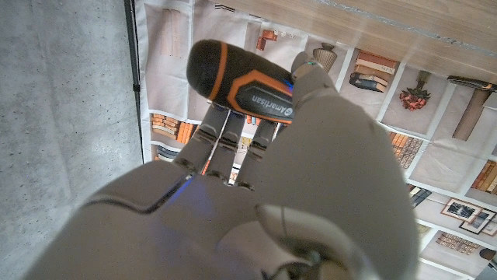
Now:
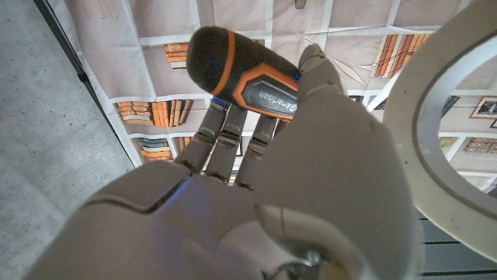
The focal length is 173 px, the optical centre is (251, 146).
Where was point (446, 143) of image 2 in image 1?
[422, 230]
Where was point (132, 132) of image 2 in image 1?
[155, 139]
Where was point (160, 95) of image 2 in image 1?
[190, 118]
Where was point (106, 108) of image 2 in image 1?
[142, 114]
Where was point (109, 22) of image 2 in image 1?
[174, 59]
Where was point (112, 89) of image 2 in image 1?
[155, 103]
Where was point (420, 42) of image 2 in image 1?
[401, 140]
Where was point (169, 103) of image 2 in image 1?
[195, 126]
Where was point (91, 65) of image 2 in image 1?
[147, 82]
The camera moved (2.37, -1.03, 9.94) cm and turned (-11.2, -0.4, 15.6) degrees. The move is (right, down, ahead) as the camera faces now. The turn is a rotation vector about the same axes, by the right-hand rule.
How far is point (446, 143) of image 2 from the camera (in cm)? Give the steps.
In image 1: (422, 230)
Lens distortion: small, but non-square pixels can throw off triangulation
Depth ~ 64.7 cm
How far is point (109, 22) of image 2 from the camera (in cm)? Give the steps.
In image 1: (174, 59)
Lens distortion: small, but non-square pixels can throw off triangulation
Depth ~ 46.4 cm
